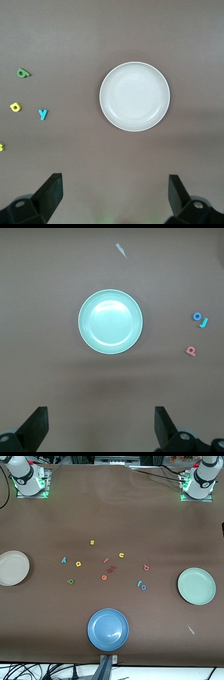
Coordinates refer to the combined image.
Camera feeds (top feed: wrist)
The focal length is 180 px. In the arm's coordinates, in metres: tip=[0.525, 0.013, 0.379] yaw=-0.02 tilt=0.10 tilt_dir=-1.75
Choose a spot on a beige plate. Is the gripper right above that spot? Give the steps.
Beige plate: at (135, 96)
Spot straight below the gripper: (125, 106)
Gap right in the picture ≈ 0.027 m
Gap up in the picture ≈ 0.031 m
Picture right, in the arm's axes = (cos(yaw), sin(yaw)) = (cos(-0.02), sin(-0.02)) = (1.000, -0.020)
Picture up, in the arm's axes = (-sin(yaw), cos(yaw)) = (0.020, 1.000)
Move = gap right × picture right + gap up × picture up = 0.027 × (1.000, -0.020) + 0.031 × (0.020, 1.000) = (0.028, 0.030) m
Target = tip + move = (0.525, 0.013) + (0.028, 0.030) = (0.553, 0.043) m
Length of the move = √(0.028² + 0.030²) = 0.041 m
Lined up (within 0.02 m)? 0.041 ≥ 0.02, so no
